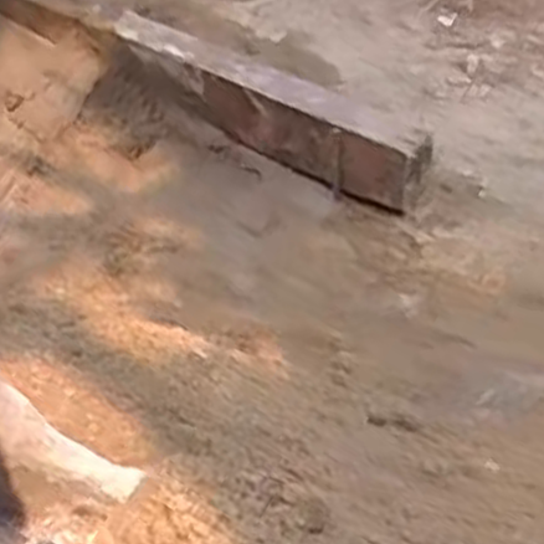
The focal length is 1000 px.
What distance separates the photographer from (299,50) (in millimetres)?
1813

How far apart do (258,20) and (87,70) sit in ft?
1.186

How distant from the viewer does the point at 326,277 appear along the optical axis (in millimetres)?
1372

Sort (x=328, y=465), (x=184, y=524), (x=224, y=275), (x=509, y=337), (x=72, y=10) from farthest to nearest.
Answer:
(x=72, y=10) > (x=224, y=275) > (x=509, y=337) > (x=328, y=465) > (x=184, y=524)

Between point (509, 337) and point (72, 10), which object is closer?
point (509, 337)

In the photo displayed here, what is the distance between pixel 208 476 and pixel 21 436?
0.185m

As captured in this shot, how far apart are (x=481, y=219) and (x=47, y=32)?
820mm

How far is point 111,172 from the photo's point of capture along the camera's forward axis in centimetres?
157.3

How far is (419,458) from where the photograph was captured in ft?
3.605

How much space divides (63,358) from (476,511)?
464mm

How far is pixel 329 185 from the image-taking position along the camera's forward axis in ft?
4.845

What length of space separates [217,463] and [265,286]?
1.398 ft

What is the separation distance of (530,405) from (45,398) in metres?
0.568

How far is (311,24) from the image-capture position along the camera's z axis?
1.880m

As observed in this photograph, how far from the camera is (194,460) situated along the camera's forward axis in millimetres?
981

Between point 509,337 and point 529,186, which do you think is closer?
point 509,337

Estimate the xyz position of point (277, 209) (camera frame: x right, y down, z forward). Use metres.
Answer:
(0.008, -0.092, 1.494)

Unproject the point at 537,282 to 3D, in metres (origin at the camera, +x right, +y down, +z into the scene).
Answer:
(0.351, 0.015, 1.336)

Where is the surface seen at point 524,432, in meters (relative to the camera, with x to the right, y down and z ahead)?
(0.295, 0.188, 1.161)

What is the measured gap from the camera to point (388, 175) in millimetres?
1396

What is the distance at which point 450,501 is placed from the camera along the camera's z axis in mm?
1031

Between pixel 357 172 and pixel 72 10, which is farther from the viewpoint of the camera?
pixel 72 10

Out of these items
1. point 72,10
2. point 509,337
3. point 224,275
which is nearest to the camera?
point 509,337
